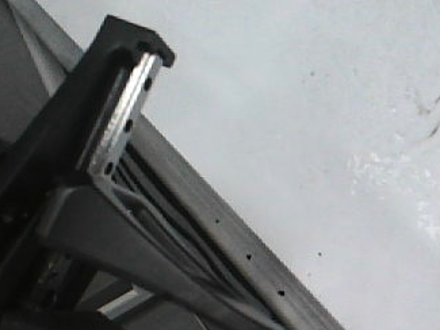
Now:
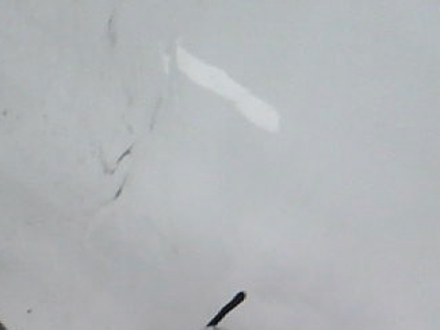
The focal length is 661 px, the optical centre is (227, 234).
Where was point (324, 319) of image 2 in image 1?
out of view
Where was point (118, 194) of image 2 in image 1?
[434, 131]
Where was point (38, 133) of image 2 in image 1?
[347, 86]
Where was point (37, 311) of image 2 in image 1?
[328, 254]
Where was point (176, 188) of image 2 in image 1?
out of view
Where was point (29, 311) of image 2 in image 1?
[319, 255]
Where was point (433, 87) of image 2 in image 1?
out of view
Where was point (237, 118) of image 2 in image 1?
out of view
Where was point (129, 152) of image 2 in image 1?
out of view
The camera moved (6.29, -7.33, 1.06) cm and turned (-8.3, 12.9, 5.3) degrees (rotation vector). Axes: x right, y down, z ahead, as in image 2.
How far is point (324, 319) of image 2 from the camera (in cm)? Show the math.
Match in image 1: out of view, so can't triangulate
Estimated depth ≈ 22.9 cm
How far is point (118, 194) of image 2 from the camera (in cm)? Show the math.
Match in image 1: (434, 131)
Lens distortion: small
Corrected for the turn = (434, 131) rotated by (8.3, -12.9, -5.3) degrees = (269, 24)
Disparity in y = 24 - 194 = -170 px
Pixels from centre = 24 - 234 = -210 px
Depth = (focal length * move down - pixels from centre * move ahead) / disparity = (661 * (-7.33) - (-210) * 1.06) / (-170) = (-4845.13 - (-222.6)) / (-170) = -4622.53 / (-170) = 27.2 cm
